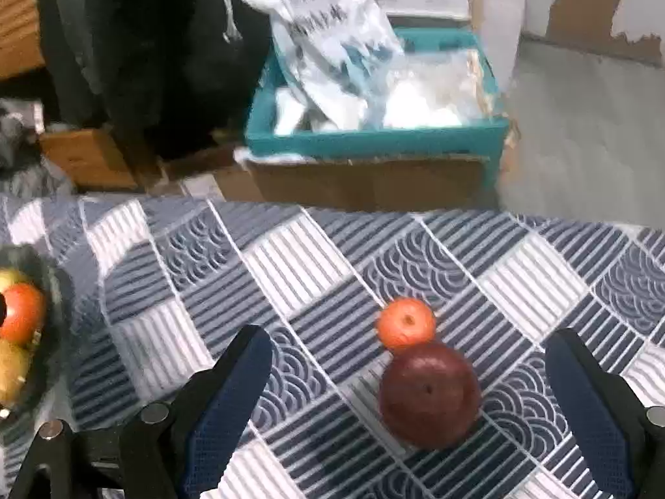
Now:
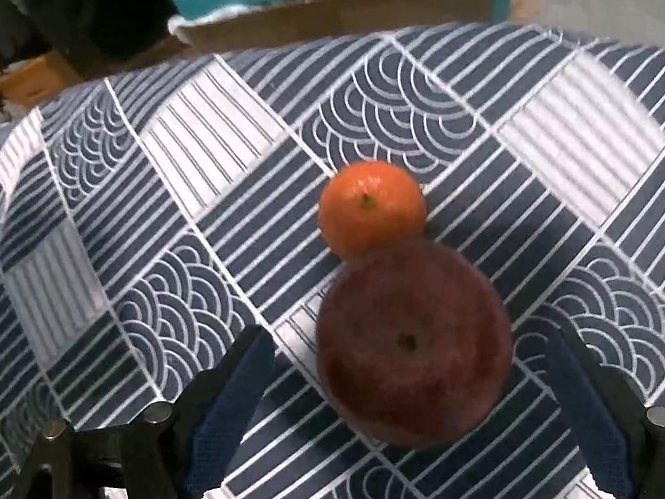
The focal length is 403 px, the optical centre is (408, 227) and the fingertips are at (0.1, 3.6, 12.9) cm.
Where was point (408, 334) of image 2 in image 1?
[428, 385]
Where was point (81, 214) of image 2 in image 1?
[188, 297]
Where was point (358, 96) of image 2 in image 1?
[398, 255]
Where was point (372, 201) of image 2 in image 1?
[411, 320]
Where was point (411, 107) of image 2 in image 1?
[429, 265]
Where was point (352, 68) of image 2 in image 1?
[395, 237]
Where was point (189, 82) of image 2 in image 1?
[284, 225]
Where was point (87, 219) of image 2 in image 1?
[193, 302]
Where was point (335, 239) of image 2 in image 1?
[388, 341]
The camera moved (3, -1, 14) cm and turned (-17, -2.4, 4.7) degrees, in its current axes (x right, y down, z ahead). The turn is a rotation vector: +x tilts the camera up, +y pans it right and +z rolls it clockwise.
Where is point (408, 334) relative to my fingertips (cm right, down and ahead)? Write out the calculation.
Match in image 1: (428, 385)
Lens distortion: too large to triangulate
Depth by eye ≈ 11.9 cm
Right of the camera = (x - centre x) · depth / focal length = (408 - 408) · 11.9 / 403 = 0.0 cm
Down from the camera = (y - centre y) · depth / focal length = (334 - 227) · 11.9 / 403 = 3.2 cm
Offset = (right, down, depth) - fingertips = (0.0, 3.2, 11.9) - (0.1, 3.6, 12.9) = (-0.1, -0.4, -1.0) cm
Between the fingers? yes
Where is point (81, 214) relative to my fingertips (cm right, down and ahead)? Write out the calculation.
Match in image 1: (188, 297)
Lens distortion: too large to triangulate
Depth by eye ≈ 19.8 cm
Right of the camera ≈ -21.2 cm
Down from the camera ≈ -0.8 cm
Offset = (right, down, depth) - fingertips = (-21.2, -0.8, 19.8) - (0.1, 3.6, 12.9) = (-21.3, -4.4, 6.9) cm
Between the fingers? no
